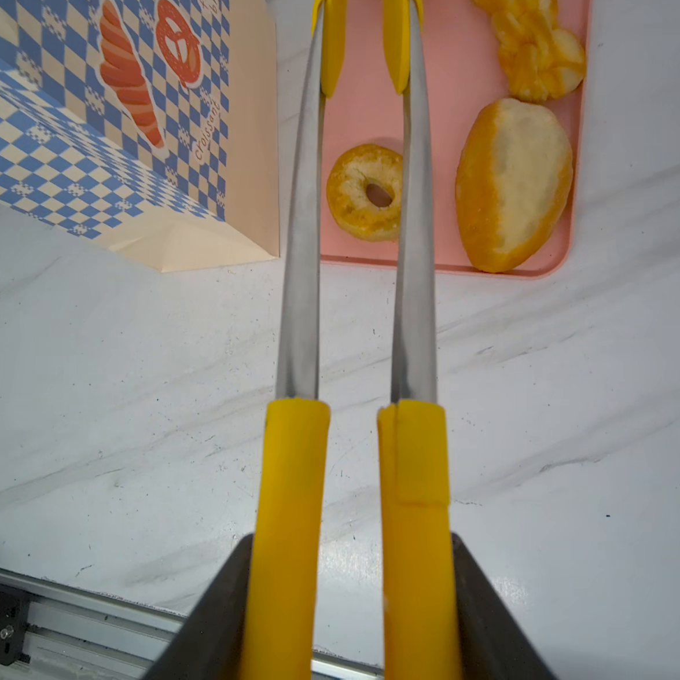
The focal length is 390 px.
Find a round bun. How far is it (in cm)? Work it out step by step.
Position in the image: (514, 179)
Edge pixels: (457, 174), (566, 201)
Span in the image = √((566 - 457)² + (201 - 174)²) = 112 px
Actual span ≈ 9.1 cm
Depth = focal length · actual span / span in the image = 390 · 9.1 / 112 = 31.7 cm
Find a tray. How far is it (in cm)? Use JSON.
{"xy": [456, 51], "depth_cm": 40.2}
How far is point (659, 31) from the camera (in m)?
0.36
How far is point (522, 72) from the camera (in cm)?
35.8
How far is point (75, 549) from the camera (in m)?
0.44
